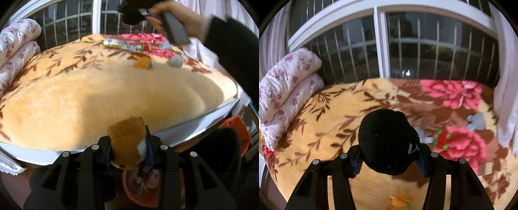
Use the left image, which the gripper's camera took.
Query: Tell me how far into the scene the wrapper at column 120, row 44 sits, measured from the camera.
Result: 36.2 cm.
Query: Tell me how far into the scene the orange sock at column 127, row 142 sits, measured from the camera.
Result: 9.2 cm.
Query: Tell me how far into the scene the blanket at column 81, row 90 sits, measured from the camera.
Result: 15.7 cm.
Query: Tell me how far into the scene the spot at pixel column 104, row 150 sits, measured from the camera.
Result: 7.8 cm.
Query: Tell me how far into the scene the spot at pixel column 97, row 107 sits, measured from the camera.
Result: 13.9 cm.
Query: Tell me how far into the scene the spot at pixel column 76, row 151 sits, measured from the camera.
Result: 12.8 cm.
